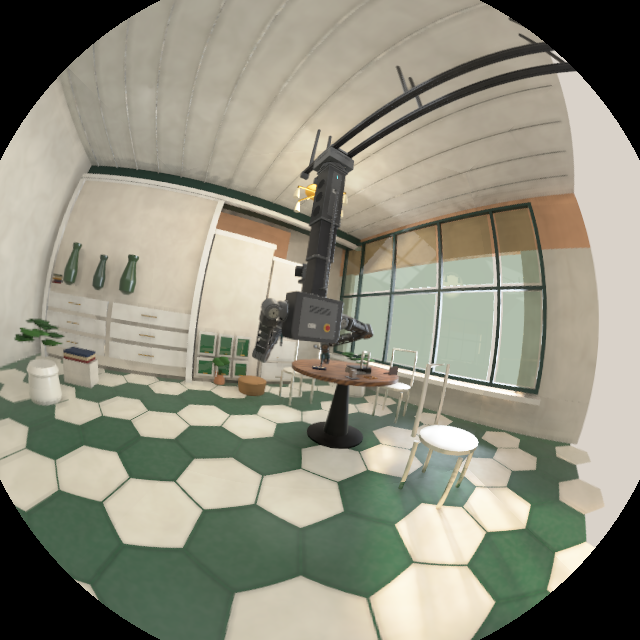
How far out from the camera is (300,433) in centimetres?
198.5

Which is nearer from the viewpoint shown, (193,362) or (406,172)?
(406,172)

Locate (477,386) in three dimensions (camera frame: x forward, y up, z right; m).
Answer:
(2.454, -0.969, 2.296)

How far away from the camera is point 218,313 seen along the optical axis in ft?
10.14

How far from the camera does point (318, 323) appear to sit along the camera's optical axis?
1.23 meters

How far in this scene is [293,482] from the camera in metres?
1.19

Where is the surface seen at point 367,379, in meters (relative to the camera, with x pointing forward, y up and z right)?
(1.640, -0.473, 0.377)

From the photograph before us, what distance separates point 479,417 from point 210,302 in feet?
14.43

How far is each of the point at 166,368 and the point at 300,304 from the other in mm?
2779

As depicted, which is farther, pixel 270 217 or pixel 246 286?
pixel 270 217

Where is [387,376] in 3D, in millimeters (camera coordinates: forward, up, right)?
(1850, -514, 614)

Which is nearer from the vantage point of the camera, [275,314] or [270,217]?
[275,314]

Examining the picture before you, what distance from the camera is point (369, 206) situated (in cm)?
353.5

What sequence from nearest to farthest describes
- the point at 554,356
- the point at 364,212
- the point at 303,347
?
the point at 554,356 → the point at 364,212 → the point at 303,347

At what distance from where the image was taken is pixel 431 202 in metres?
2.94

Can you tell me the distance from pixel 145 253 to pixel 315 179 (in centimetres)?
267.4

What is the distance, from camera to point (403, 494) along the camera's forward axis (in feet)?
3.54

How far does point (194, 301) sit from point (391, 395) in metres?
3.75

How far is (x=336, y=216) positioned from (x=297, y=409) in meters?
2.34

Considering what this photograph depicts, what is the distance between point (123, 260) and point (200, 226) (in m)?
1.36

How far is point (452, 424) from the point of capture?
2.34 m

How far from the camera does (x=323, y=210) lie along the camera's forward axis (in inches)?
48.54

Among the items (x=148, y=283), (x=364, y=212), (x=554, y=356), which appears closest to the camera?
(x=554, y=356)
